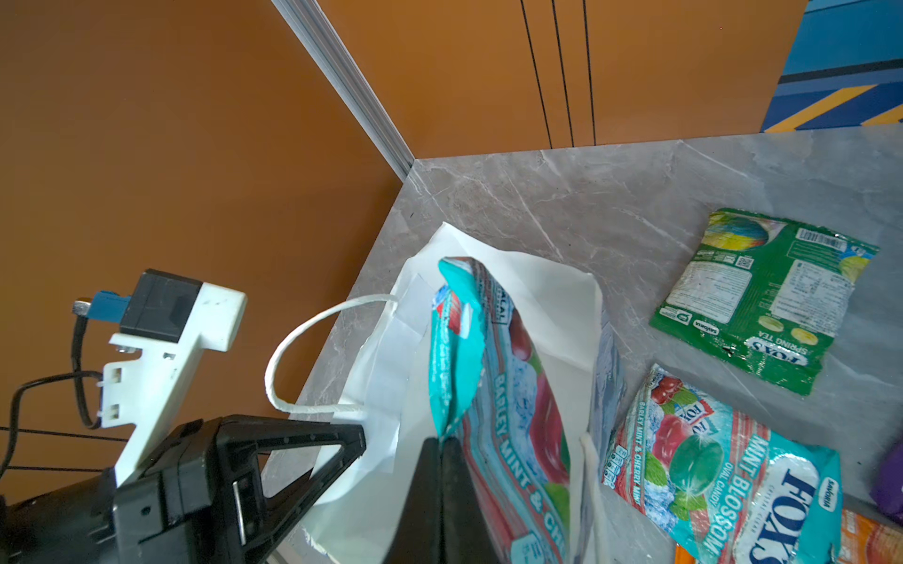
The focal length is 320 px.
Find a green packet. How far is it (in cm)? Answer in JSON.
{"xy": [757, 300], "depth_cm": 32.1}
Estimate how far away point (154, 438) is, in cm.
15.2
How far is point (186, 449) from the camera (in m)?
0.145
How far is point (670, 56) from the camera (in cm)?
39.5
